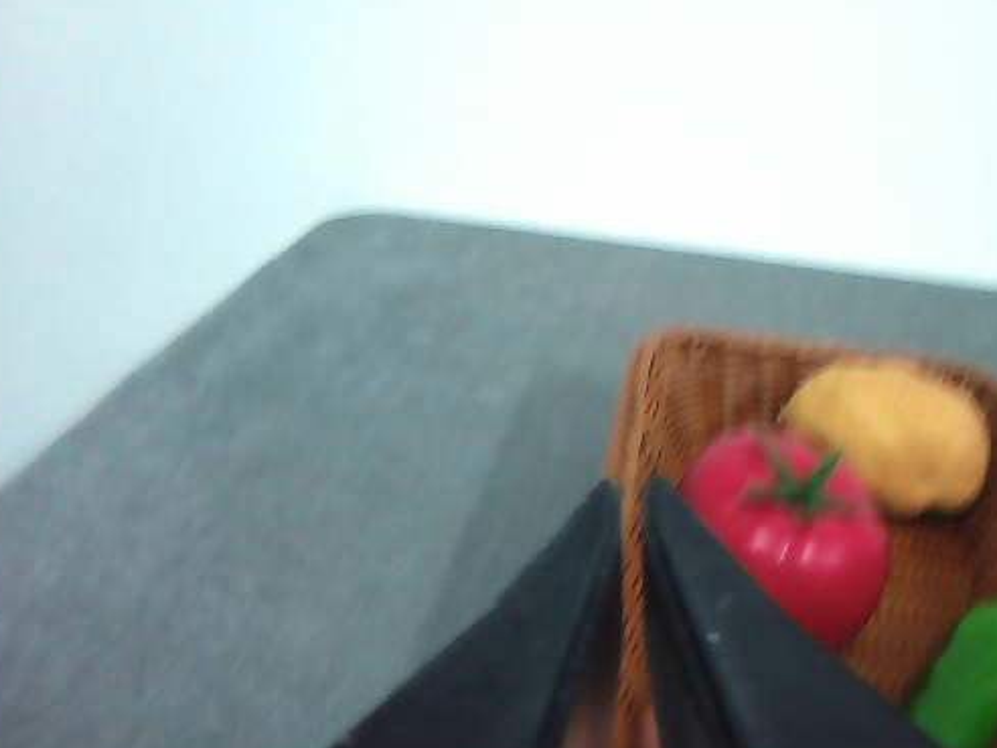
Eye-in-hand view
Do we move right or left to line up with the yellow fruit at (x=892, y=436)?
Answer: Right.
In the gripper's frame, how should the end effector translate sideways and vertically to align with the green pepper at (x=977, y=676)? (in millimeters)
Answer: 116 millimeters to the right, 164 millimeters down.
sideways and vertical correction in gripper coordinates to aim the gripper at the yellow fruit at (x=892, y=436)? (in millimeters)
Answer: 115 millimeters to the right, 138 millimeters down.
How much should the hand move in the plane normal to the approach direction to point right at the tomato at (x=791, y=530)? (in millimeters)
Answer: 54 millimeters to the right, 122 millimeters down.
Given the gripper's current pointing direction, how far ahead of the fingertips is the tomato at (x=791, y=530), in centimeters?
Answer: 16.7 centimeters.
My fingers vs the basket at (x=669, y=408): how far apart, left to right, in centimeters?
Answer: 1.7 centimeters to the right.
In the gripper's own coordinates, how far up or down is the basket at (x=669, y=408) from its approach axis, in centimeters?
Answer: 14.7 centimeters down.
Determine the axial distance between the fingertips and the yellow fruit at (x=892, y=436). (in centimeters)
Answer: 25.9 centimeters.
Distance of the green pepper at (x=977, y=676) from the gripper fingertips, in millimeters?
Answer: 247 millimeters.
